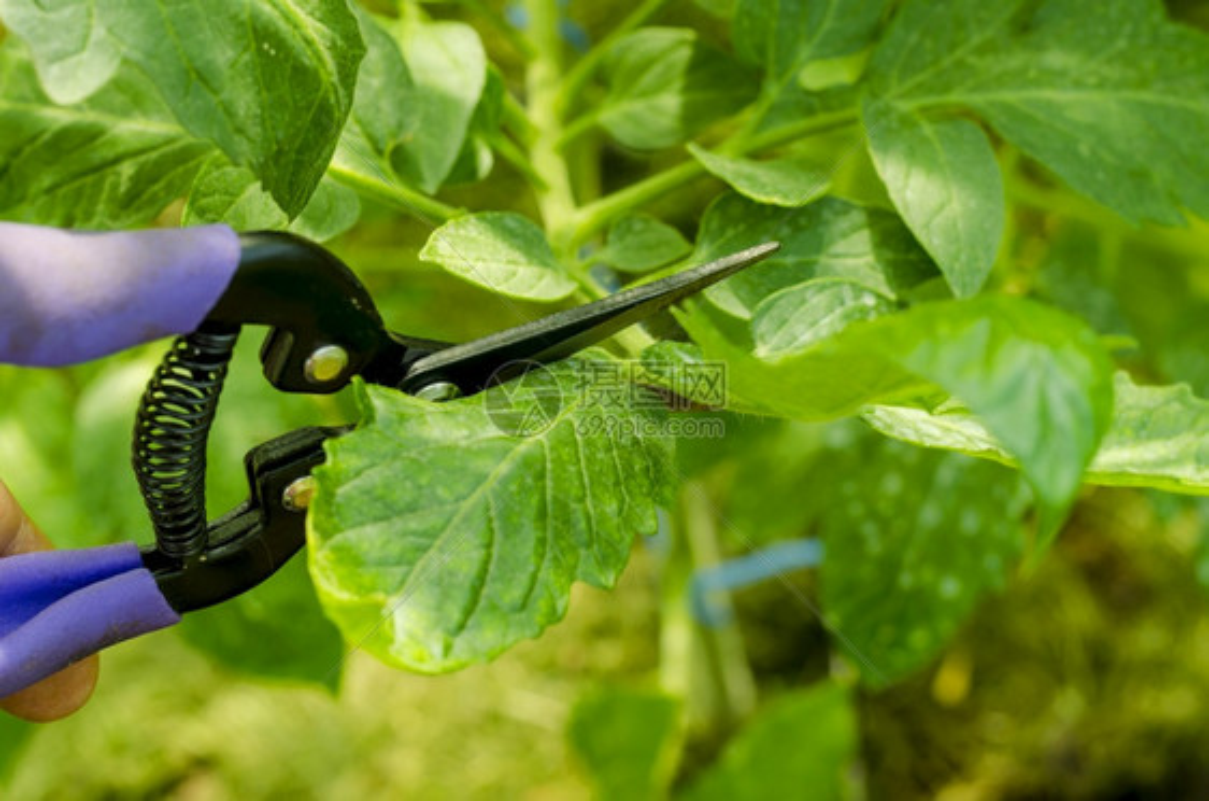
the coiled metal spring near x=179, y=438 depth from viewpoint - 9.0 in
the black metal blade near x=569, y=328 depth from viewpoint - 9.5 in
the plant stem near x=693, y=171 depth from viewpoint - 11.3 in
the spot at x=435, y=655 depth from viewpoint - 8.2 in
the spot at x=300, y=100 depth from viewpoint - 9.3 in
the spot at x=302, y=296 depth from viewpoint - 8.8 in
